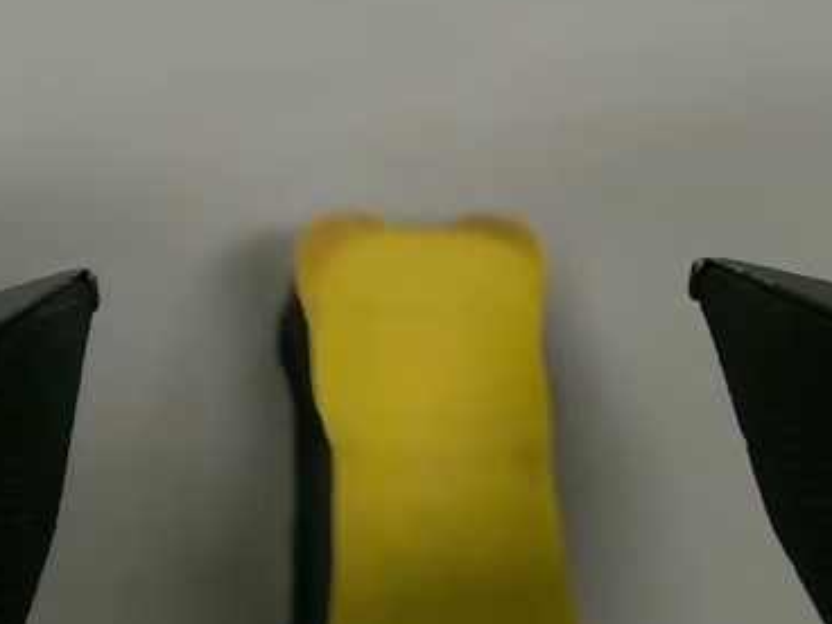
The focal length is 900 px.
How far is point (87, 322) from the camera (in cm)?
10.1
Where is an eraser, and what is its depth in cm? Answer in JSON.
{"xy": [437, 473], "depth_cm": 11.5}
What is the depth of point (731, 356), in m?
0.097
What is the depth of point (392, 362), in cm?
12.1
